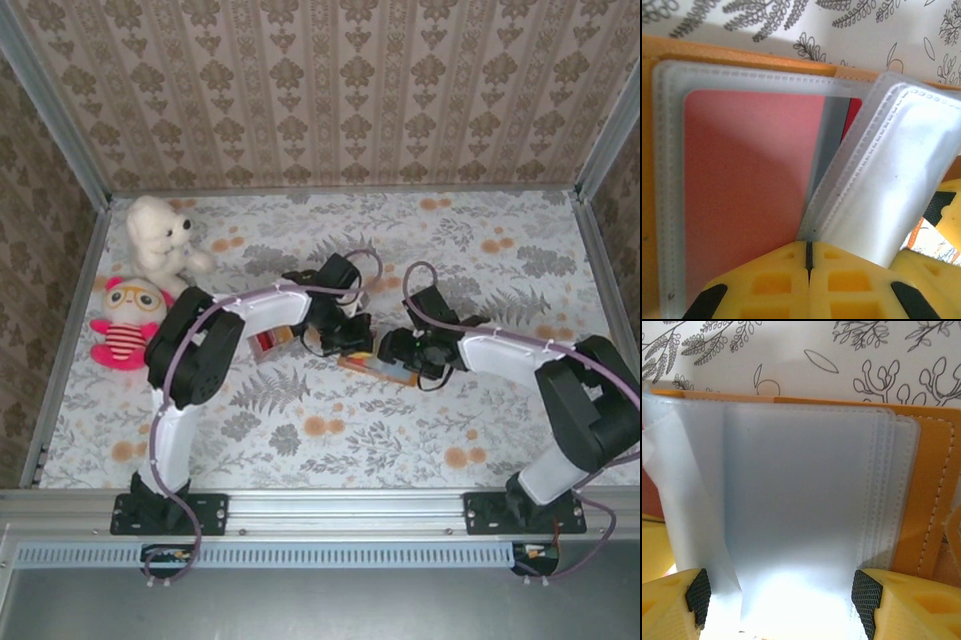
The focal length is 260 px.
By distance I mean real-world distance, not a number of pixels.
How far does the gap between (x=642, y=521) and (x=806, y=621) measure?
0.257 feet

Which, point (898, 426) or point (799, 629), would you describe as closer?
point (898, 426)

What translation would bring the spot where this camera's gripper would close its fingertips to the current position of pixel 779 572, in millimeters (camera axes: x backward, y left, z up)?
(-7, 3, 0)

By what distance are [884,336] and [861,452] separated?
0.036 metres

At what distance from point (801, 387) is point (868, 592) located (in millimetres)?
73

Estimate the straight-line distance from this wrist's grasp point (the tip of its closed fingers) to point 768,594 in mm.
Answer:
18

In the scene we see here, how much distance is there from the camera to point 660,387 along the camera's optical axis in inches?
4.39

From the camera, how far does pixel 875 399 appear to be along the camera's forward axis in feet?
0.276

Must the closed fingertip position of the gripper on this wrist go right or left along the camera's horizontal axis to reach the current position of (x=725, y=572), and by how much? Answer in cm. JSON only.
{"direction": "left", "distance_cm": 2.5}

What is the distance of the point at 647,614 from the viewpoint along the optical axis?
58 mm

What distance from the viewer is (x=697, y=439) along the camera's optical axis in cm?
9.1

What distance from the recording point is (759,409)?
83 mm

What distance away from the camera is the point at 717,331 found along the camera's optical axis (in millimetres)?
97

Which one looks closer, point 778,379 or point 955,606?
point 955,606

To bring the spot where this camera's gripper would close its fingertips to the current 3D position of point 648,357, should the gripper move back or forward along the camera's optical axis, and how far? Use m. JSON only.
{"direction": "forward", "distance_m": 0.017}

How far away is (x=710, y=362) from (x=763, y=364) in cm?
2.4

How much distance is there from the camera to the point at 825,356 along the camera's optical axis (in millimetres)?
86

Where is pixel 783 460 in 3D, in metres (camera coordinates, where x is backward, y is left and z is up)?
(-0.087, 0.006, 0.007)

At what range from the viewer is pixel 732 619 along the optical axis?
0.113 meters

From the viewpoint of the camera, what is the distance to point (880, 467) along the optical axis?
81 millimetres

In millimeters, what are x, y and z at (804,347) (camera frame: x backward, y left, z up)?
(-88, -1, 45)

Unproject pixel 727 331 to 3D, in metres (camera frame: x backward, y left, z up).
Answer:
(-0.096, 0.028, 0.056)

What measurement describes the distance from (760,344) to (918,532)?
0.277ft

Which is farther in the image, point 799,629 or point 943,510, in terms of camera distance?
point 799,629

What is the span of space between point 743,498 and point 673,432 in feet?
0.117
